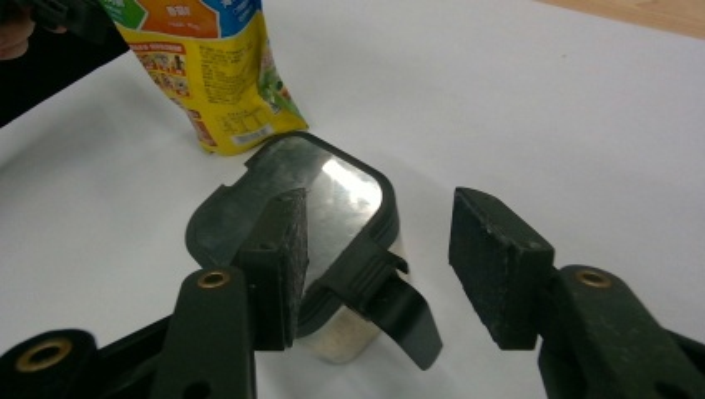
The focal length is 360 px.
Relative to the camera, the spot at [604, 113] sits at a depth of 0.238 m.
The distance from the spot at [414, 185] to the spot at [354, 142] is 0.064 m.
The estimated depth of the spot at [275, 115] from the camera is 0.273 m.
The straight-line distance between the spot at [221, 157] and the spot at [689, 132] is 0.325 m.
